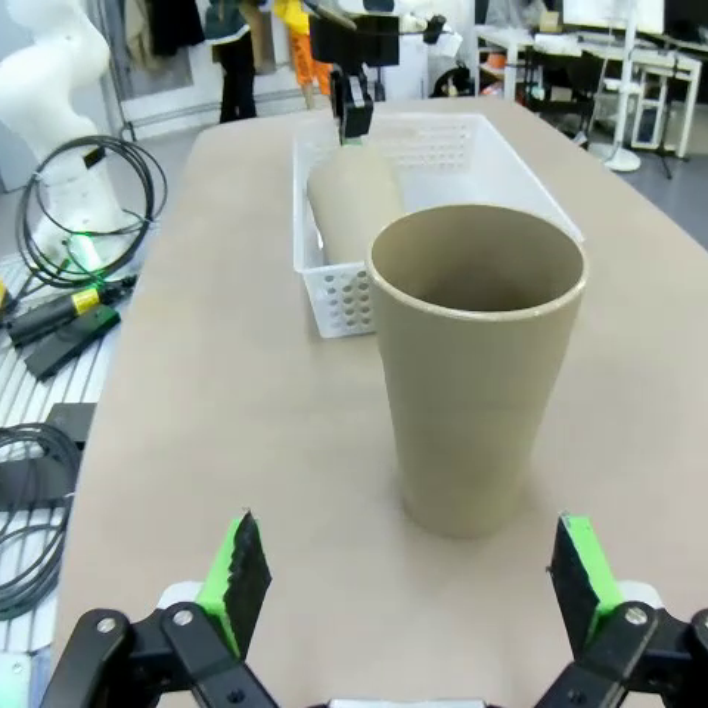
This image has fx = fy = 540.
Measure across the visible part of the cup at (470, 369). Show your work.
Actual size ≈ 7.1 cm
Edge pixels: (377, 342), (549, 392)
Apparent size = sqrt((549 - 377)^2 + (392 - 342)^2) = 179 px
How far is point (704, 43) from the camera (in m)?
3.398
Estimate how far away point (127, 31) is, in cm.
285.1
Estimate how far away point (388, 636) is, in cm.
24.4
